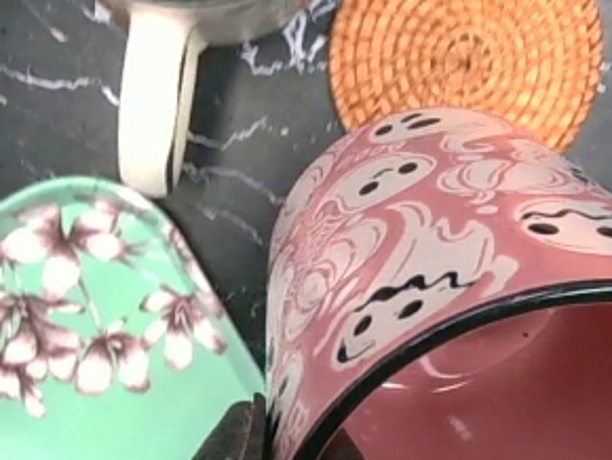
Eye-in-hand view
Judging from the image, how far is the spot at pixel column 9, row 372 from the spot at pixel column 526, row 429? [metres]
0.232 m
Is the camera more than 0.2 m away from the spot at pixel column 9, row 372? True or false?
true
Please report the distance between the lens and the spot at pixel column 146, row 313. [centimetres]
33.7 cm
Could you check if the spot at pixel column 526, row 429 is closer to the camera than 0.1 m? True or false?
false
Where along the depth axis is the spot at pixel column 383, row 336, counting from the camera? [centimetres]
11.3 cm
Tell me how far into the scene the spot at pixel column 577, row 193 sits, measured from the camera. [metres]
0.147 m
